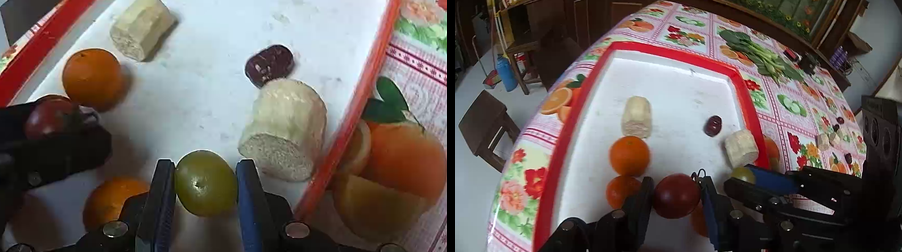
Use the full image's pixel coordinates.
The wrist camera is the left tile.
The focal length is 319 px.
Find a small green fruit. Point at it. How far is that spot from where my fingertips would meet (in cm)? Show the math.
Where the fingertips would meet: at (204, 174), depth ≈ 12.9 cm
Small green fruit: at (206, 182), depth ≈ 10.8 cm
Ahead = object depth - fingertip depth = 10.8 - 12.9 = -2.1 cm
Right of the fingertips ≈ 0.1 cm
Down from the fingertips ≈ -0.3 cm
Distance = √(ahead² + right² + down²) = √((-2.1)² + 0.1² + (-0.3)²) = 2.1 cm
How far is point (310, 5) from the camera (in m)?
0.192
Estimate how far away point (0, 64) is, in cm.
24.1
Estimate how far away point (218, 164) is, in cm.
11.3
